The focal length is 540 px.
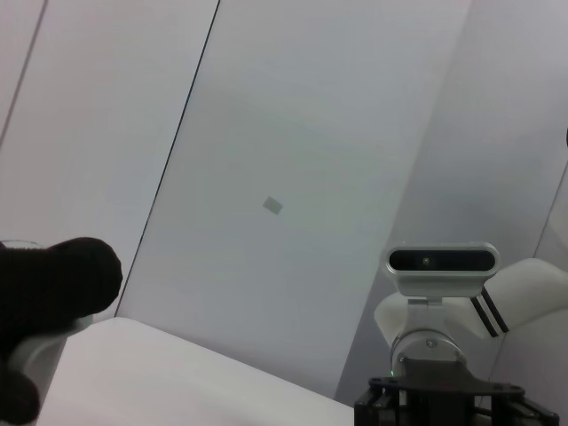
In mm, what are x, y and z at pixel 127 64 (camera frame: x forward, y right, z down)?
(645, -179, -179)

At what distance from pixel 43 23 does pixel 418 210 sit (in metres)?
0.874

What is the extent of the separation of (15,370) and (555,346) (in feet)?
4.950

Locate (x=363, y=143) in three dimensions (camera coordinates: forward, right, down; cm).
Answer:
(90.6, 14.3, -12.1)

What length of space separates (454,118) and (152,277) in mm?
723

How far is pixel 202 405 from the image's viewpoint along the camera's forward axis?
689 millimetres

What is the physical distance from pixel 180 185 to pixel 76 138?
31.2cm

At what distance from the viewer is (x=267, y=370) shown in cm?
92.2

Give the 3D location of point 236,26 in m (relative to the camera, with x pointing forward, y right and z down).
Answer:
(0.880, -0.067, -0.307)

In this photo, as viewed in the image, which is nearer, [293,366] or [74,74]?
[74,74]

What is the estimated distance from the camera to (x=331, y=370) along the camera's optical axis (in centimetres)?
92.4

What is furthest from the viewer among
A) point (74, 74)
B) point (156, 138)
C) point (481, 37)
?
point (481, 37)

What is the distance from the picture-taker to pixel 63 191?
2.012 ft

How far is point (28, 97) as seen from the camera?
0.508 m

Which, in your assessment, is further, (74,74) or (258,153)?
(258,153)

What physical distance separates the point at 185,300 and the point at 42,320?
0.733 metres

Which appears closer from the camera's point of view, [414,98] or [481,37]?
[414,98]

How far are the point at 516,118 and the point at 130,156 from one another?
833mm

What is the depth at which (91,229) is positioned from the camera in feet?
2.333

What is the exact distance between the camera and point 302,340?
0.924 meters

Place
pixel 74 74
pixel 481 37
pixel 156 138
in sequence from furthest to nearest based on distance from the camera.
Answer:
pixel 481 37, pixel 156 138, pixel 74 74

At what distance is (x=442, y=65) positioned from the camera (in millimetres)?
896

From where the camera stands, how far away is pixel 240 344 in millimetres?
926
